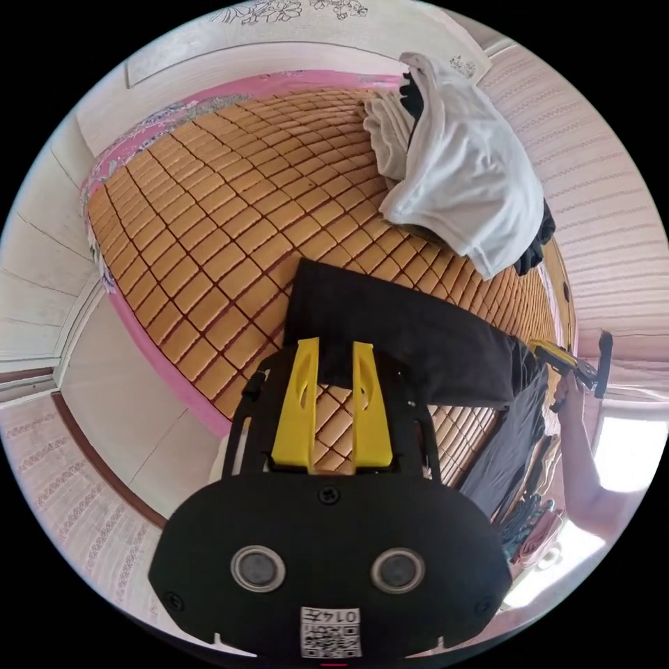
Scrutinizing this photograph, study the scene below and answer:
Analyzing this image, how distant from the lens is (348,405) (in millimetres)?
207

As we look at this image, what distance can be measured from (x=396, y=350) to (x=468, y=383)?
0.518 ft

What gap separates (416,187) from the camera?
0.128m

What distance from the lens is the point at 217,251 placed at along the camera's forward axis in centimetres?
16.5

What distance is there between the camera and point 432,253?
0.836 feet

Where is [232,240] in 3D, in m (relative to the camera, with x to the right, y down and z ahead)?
(-0.108, -0.102, 0.169)

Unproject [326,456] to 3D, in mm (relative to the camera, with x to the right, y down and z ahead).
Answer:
(-13, 131, 199)

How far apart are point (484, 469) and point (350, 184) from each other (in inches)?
23.35

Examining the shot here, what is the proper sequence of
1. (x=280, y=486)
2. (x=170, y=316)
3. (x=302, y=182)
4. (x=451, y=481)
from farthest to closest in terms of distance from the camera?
1. (x=451, y=481)
2. (x=302, y=182)
3. (x=170, y=316)
4. (x=280, y=486)

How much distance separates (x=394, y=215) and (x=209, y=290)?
191 millimetres

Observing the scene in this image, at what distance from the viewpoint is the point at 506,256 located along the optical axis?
0.601 feet

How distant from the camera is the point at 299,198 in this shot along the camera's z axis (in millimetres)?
192

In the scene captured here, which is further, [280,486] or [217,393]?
[217,393]

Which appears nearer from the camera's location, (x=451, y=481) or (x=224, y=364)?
(x=224, y=364)

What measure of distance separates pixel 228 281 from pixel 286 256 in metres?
0.063

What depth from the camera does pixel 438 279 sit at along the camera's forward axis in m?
0.256

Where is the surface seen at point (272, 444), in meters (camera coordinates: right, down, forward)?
(-0.024, 0.038, 0.063)

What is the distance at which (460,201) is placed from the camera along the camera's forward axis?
13.2 cm

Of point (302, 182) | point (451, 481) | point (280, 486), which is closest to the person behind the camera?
point (280, 486)

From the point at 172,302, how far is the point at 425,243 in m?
0.324

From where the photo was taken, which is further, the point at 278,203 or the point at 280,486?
the point at 278,203

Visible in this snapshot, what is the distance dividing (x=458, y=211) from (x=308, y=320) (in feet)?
0.603

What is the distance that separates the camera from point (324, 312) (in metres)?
0.198
